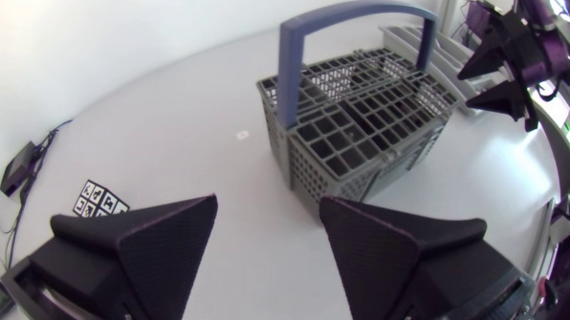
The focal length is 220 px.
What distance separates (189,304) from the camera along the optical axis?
0.195 m

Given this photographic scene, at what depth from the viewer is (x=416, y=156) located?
0.245 m

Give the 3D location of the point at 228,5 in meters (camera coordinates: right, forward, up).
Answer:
(-0.153, 0.483, 0.437)

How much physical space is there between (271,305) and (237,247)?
8.0 cm

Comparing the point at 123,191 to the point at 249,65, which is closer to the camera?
the point at 123,191

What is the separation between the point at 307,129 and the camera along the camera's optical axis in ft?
0.601

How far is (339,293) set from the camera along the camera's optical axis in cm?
20.3

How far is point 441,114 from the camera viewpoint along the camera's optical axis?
18.9 centimetres

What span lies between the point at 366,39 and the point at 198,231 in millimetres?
670

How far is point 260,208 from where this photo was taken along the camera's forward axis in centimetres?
26.9

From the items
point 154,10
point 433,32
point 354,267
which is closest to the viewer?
point 354,267

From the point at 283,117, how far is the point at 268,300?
0.193 m

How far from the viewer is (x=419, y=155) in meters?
0.253

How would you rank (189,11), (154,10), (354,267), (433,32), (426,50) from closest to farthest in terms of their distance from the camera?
1. (354,267)
2. (433,32)
3. (426,50)
4. (154,10)
5. (189,11)

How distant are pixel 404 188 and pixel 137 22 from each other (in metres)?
0.693

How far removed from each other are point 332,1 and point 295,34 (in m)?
0.704

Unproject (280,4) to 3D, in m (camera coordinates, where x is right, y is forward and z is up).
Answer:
(-0.004, 0.551, 0.485)

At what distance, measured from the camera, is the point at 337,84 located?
8.95 inches

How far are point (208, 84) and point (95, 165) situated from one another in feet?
1.017

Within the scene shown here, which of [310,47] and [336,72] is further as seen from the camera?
[310,47]

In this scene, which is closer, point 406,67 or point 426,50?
point 426,50

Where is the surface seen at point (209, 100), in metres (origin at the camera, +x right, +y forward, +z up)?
(-0.149, 0.401, 0.118)

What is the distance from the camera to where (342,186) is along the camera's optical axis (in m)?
0.161
